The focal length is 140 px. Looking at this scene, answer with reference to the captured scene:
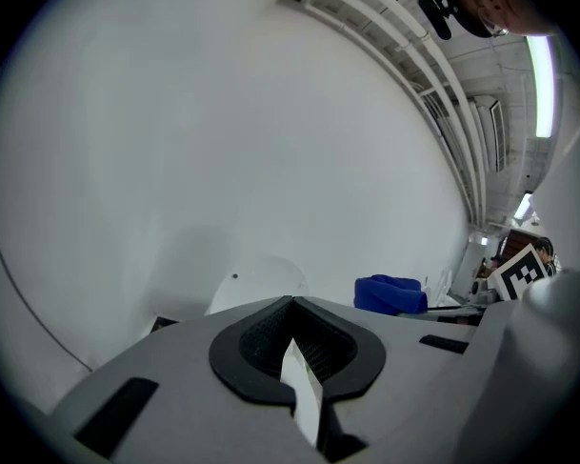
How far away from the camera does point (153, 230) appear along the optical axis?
566 mm

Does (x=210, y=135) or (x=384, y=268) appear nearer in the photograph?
(x=210, y=135)

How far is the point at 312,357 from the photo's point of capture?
8.1 centimetres

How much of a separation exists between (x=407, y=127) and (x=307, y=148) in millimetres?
1192

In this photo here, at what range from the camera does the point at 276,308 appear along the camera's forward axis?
91 millimetres

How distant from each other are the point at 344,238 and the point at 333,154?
0.56 metres

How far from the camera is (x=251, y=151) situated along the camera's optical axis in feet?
2.06

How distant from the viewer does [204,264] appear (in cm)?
70.3

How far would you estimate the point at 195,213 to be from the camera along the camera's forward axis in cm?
62.2

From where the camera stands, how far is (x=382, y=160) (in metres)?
0.92

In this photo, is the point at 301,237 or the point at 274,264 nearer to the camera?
the point at 274,264

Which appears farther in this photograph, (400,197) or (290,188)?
(400,197)

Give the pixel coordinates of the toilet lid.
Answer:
(255, 282)

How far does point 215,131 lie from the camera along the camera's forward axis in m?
0.54

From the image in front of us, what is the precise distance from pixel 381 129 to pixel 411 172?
57.8 centimetres

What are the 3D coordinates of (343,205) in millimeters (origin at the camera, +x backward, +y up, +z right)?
(-893, 172, 346)

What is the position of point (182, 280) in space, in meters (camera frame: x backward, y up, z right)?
(-0.683, -0.281, -0.608)

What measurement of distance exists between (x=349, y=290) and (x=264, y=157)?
119.6cm
